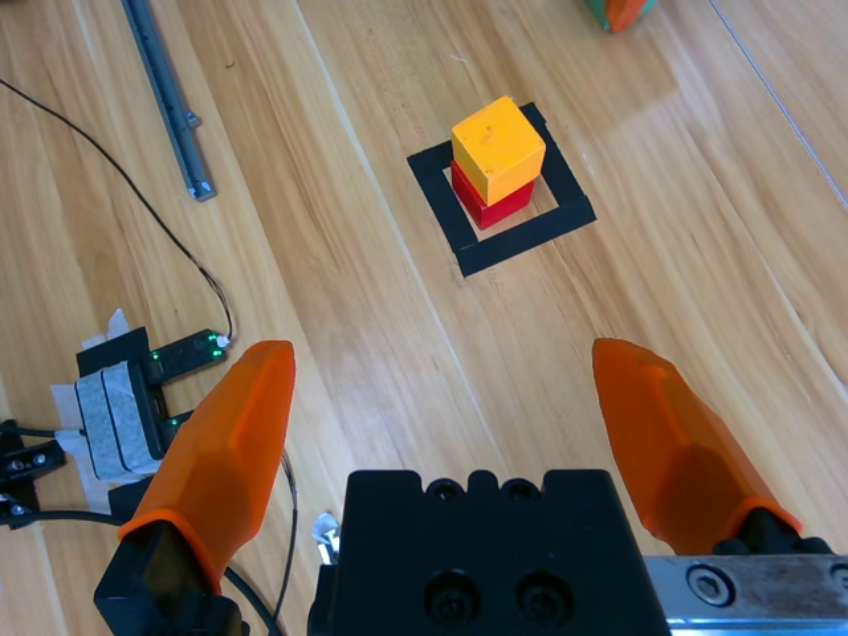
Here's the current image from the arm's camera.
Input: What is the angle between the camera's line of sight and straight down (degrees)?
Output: 12
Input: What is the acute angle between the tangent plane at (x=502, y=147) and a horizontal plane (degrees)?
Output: 2
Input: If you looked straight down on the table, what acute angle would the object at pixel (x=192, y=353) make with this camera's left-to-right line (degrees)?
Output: 20
